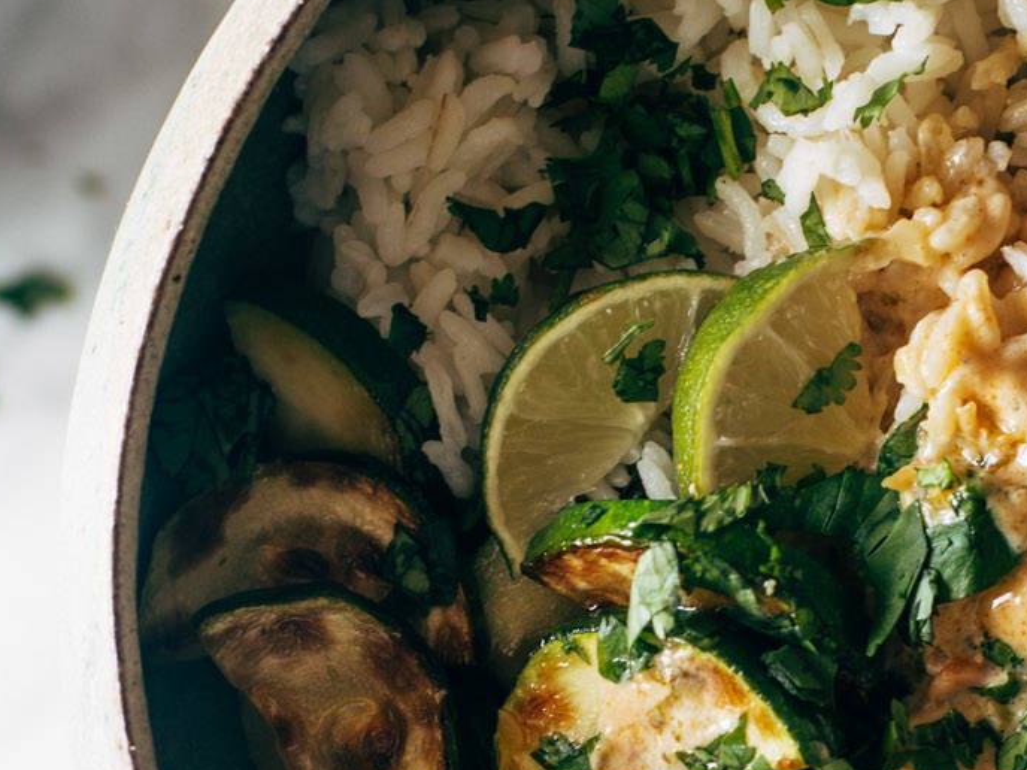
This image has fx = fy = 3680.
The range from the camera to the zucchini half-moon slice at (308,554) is 41.7 cm.
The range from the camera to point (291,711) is 41.1 cm.
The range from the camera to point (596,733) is 41.3 cm.
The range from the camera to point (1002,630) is 40.5 cm.
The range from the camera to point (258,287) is 43.1 cm.
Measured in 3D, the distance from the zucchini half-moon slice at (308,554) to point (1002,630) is 8.0 cm.
